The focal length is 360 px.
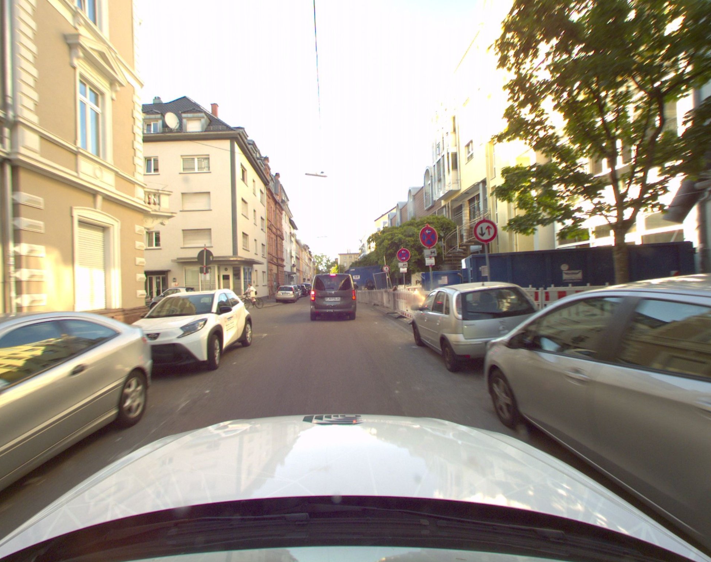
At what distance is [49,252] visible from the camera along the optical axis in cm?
760

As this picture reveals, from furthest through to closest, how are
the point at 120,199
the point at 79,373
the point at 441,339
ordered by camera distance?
the point at 120,199 > the point at 441,339 > the point at 79,373

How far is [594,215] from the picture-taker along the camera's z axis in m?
8.63

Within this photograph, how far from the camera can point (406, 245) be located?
21.2 meters

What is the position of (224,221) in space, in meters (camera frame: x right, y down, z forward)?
(-9.74, -4.32, 25.42)

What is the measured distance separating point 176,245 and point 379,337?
20.9m

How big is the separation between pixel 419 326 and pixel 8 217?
890 cm

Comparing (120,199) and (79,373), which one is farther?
(120,199)

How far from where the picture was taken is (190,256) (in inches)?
990

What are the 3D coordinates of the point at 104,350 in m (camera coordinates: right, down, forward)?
(-2.58, 0.71, 3.44)

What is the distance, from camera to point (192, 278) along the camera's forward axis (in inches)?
995

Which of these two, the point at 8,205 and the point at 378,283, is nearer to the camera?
the point at 8,205

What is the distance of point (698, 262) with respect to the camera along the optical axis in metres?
10.5

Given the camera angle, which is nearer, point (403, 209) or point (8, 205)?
point (8, 205)

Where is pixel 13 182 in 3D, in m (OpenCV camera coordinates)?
(-7.22, -2.05, 6.91)

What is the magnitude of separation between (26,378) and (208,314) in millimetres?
4204

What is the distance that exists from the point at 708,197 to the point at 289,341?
11.6 metres

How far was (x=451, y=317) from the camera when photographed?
19.9ft

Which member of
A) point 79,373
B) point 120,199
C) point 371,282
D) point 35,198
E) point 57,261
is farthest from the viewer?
point 371,282

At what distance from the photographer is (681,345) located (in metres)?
2.26

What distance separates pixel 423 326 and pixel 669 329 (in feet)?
18.2

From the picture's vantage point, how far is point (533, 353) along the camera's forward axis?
3.31 metres

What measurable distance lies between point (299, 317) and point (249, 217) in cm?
1656
